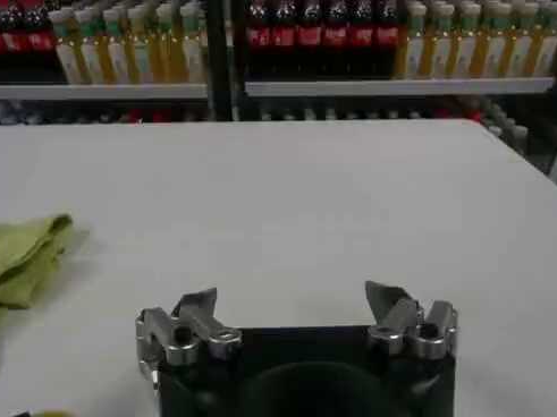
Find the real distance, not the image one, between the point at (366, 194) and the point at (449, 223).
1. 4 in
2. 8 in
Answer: 1
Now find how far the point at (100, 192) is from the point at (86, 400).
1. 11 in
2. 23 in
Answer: 1
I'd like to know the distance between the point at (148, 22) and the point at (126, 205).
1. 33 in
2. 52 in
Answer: 1
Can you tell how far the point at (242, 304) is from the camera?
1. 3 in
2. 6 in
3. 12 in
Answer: 3
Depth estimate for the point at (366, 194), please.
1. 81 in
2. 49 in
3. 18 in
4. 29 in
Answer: 3
